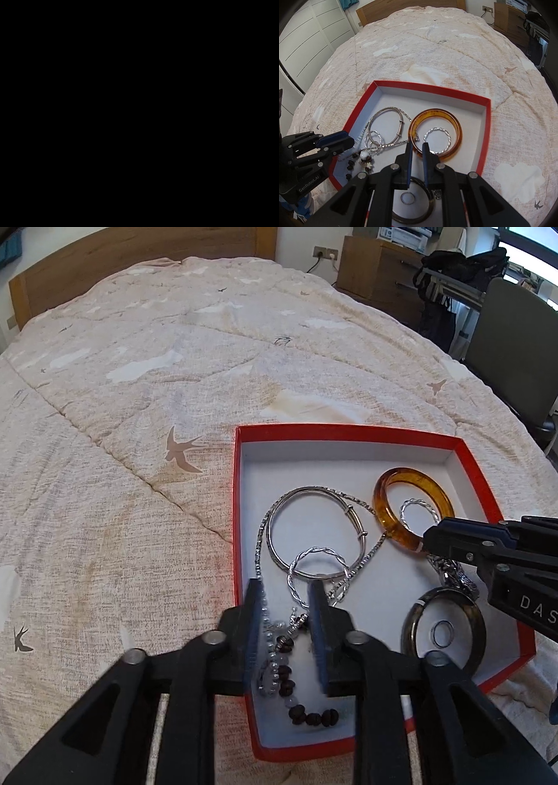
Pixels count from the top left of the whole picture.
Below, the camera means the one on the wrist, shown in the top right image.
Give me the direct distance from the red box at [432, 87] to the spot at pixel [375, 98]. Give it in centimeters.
approximately 12.0 centimeters
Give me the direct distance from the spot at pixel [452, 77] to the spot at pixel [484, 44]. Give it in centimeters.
approximately 25.1 centimeters
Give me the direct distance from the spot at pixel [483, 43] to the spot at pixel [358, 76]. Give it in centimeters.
approximately 44.5 centimeters
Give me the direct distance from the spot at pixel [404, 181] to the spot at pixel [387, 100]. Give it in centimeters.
approximately 16.4 centimeters
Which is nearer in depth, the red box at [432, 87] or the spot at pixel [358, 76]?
the red box at [432, 87]
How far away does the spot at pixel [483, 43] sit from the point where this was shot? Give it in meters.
approximately 0.257 meters
